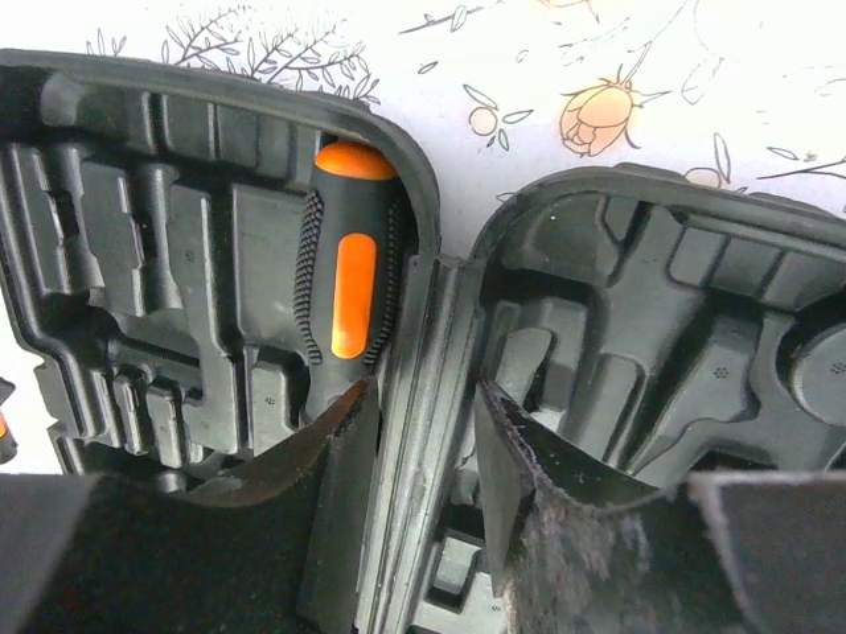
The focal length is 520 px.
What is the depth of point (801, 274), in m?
0.12
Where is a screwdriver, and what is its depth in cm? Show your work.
Location: (350, 231)
Opposite edges: (296, 279), (398, 287)
Span in pixels = √((398 - 296)² + (287 - 279)²) = 102 px
Actual span ≈ 2.8 cm
Depth = focal length × actual span / span in pixels = 520 × 2.8 / 102 = 14.3 cm
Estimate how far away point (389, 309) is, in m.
0.14
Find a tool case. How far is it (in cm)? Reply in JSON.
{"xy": [656, 313], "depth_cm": 13.8}
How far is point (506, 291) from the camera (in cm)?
14.3
